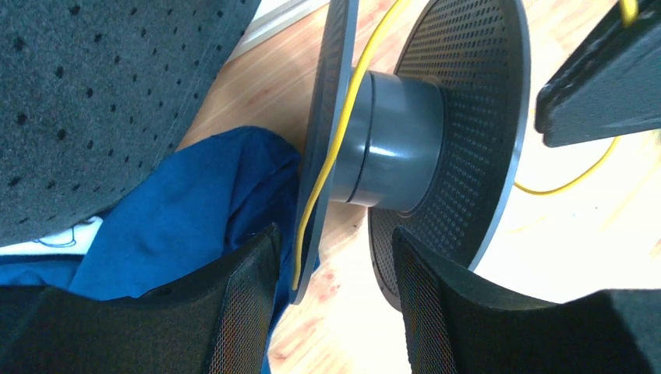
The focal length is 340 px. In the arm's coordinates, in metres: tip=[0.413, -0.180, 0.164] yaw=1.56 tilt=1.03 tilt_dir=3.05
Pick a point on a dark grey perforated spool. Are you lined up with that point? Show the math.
Dark grey perforated spool: at (467, 50)
Going straight down, the gripper lands at: (313, 237)
Error right in the picture: about 0.060 m
Error up in the picture: about 0.087 m
Picture right, in the arm's axes = (cos(yaw), sin(yaw)) = (cos(1.56), sin(1.56)) = (0.011, 1.000)
Picture up, in the arm's axes = (-sin(yaw), cos(yaw)) = (-1.000, 0.011)
Move = error right * picture right + error up * picture up = 0.060 * (0.011, 1.000) + 0.087 * (-1.000, 0.011) = (-0.086, 0.061) m
Target = tip + move = (0.413, -0.180) + (-0.086, 0.061) = (0.327, -0.119) m
Length of the move = sqrt((-0.086)^2 + 0.061^2) = 0.105 m
Lined up (within 0.02 m)? 0.105 >= 0.02, so no
